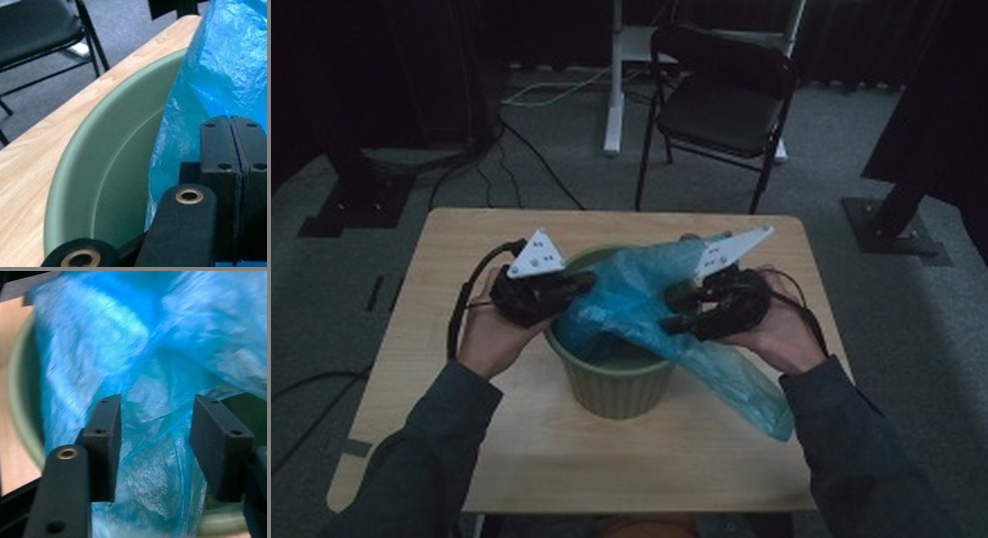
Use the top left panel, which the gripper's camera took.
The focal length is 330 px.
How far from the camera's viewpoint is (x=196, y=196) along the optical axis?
7.2 cm

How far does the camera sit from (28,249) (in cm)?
37.4

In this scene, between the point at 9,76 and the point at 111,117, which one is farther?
the point at 9,76

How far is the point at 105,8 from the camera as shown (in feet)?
6.939

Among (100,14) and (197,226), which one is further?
(100,14)

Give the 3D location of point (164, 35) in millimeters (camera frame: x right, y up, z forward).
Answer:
(60, 183, 618)

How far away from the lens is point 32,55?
1071mm

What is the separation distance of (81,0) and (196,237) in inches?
44.73

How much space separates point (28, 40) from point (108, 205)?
0.991 metres

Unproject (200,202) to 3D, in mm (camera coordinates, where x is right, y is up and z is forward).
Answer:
(14, -15, 69)

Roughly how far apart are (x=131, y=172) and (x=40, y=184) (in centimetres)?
25.3

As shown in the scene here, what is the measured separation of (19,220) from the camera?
40.3 centimetres

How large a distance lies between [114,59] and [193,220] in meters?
1.674

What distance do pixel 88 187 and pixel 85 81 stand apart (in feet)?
4.874

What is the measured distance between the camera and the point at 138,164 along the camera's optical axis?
0.704ft

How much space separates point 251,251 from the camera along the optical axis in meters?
0.079

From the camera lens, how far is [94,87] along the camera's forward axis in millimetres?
551

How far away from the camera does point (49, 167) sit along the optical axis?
45.0 cm

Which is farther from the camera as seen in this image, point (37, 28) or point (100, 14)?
point (100, 14)

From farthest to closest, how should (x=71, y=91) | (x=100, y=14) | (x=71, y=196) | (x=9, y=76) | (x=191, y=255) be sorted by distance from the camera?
(x=100, y=14) → (x=9, y=76) → (x=71, y=91) → (x=71, y=196) → (x=191, y=255)

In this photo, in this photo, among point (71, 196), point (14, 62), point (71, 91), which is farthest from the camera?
point (71, 91)

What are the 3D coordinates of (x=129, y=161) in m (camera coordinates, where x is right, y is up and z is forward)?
(-0.001, -0.017, 0.209)

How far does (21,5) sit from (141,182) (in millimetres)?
1228
